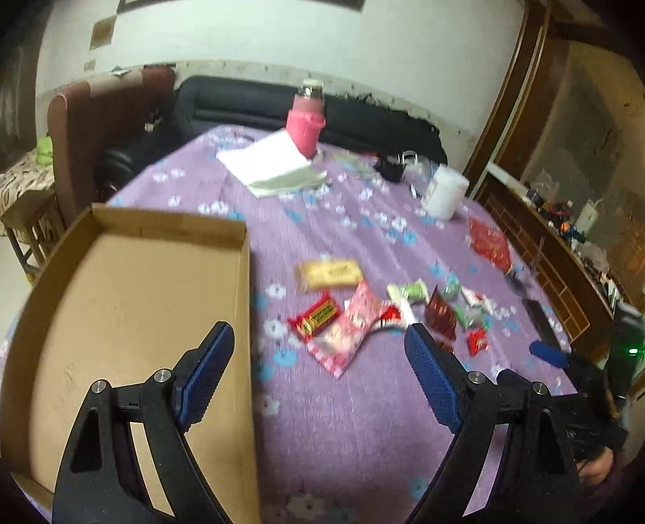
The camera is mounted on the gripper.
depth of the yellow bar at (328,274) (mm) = 278
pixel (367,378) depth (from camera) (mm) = 207
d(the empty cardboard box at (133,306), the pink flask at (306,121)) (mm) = 469
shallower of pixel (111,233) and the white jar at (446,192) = pixel (111,233)
